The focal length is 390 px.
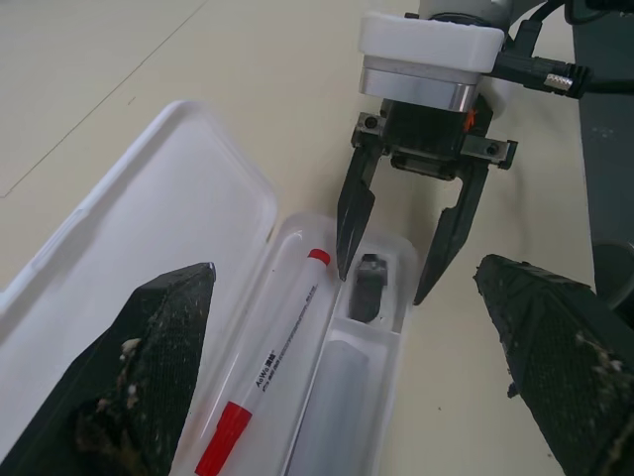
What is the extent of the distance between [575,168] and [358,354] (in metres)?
0.219

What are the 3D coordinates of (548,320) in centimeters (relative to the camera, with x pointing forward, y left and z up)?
(7.3, -4.3, -1.5)

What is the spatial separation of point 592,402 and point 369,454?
0.467 ft

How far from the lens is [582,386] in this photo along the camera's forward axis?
64 mm

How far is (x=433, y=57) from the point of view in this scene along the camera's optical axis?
0.389ft

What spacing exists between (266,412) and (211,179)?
12.0cm

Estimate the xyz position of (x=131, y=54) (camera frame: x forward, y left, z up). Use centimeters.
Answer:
(36.6, 17.6, 17.6)

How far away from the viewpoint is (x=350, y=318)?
0.711ft

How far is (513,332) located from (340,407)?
0.422 ft

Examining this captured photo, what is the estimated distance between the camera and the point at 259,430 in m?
0.186

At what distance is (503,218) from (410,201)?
0.204ft

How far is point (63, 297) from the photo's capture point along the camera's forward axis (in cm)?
14.5

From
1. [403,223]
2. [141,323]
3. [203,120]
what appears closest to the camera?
[141,323]

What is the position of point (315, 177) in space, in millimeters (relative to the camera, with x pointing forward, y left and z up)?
(274, 1, 44)

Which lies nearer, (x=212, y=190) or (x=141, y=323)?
(x=141, y=323)

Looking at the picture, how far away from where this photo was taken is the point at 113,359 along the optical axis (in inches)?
2.41

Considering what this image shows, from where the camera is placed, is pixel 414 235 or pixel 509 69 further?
pixel 414 235

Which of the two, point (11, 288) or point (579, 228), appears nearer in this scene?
point (11, 288)

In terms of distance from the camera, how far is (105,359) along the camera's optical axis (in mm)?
62

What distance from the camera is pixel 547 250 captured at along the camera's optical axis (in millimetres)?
246

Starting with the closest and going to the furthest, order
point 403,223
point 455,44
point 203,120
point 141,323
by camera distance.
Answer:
point 141,323 < point 455,44 < point 203,120 < point 403,223

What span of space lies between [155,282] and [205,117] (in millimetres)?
140

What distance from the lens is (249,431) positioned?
0.185 metres
